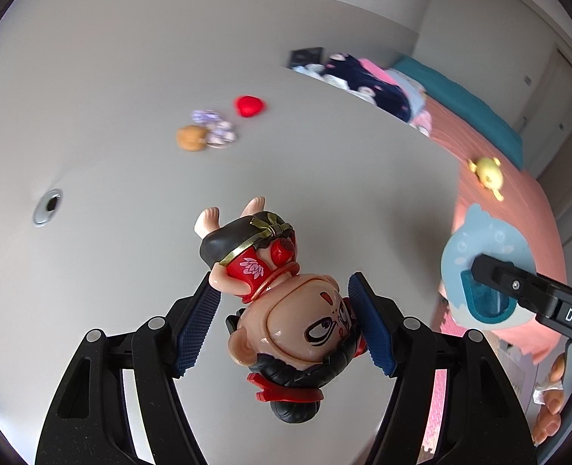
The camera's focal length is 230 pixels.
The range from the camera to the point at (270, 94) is 39.1cm.
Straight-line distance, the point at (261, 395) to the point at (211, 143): 29.7cm.
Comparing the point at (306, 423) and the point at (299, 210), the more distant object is the point at (299, 210).
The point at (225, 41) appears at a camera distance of 33.1cm.
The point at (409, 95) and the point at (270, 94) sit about 83.4cm from each other.
